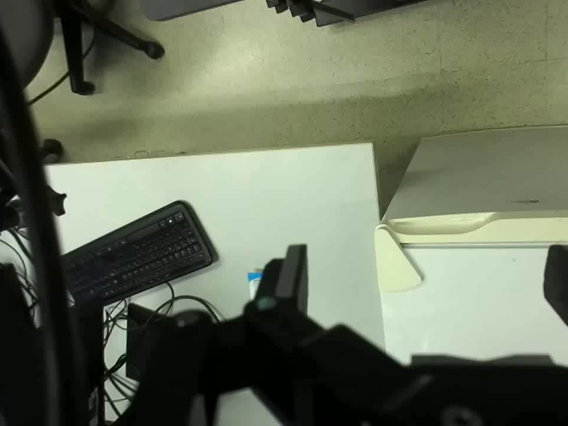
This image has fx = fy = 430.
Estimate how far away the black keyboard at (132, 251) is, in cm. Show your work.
True size ≈ 16.6 cm
Opposite edges: (121, 227), (150, 287)
Size in pixels = √((150 − 121)² + (287 − 227)²) = 67 px
Distance from the camera = focal length × true size ÷ size in pixels = 430 × 16.6 ÷ 67 = 106.5 cm
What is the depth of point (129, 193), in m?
1.00
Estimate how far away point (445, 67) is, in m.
1.42
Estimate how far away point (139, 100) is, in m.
1.78
